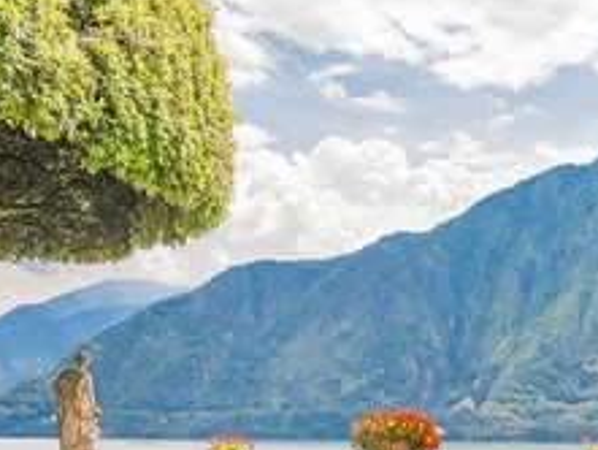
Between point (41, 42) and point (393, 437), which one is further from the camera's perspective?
point (393, 437)

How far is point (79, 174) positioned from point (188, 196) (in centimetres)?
159

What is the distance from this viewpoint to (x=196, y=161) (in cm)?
1076

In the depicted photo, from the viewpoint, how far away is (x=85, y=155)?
9.55 meters

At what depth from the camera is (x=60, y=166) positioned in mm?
12039

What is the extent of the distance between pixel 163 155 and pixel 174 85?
0.84 m

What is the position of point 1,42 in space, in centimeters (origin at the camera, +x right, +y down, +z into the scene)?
(-204, -125, 817)

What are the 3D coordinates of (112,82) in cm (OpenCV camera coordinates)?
(-149, -113, 946)

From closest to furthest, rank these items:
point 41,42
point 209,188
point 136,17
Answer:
point 41,42 → point 136,17 → point 209,188

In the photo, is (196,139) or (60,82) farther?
(196,139)

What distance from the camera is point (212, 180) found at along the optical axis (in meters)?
12.2

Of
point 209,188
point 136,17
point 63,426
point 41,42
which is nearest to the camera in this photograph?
point 41,42

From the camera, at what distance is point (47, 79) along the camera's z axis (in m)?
8.57

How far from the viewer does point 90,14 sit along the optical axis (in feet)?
32.2

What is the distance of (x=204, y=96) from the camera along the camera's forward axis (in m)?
11.5

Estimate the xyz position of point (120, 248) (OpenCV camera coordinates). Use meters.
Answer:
(-2.18, 0.29, 14.33)

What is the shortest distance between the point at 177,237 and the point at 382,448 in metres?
3.65

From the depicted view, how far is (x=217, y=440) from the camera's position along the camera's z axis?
16693 mm

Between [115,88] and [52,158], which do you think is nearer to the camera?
[115,88]

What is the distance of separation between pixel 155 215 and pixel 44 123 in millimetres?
4579

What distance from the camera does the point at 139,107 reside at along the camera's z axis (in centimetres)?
985

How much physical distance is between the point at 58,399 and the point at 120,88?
9.39 meters

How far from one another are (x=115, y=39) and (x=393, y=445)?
6766 millimetres
